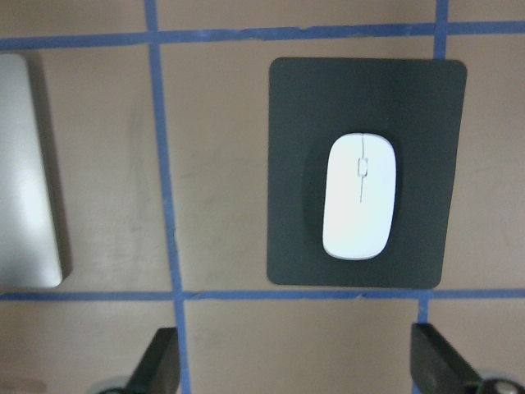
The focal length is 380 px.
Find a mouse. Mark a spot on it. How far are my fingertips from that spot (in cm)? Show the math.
Where the fingertips would meet: at (292, 334), depth ≈ 16.0 cm
Mouse: at (359, 196), depth ≈ 32.5 cm
Forward = object depth - fingertip depth = 32.5 - 16.0 = 16.5 cm
Right of the fingertips ≈ 6.9 cm
Down from the fingertips ≈ -5.8 cm
Distance = √(forward² + right² + down²) = √(16.5² + 6.9² + (-5.8)²) = 18.8 cm
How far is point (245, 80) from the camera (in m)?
0.326
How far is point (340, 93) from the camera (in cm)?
32.6
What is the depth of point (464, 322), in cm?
37.1
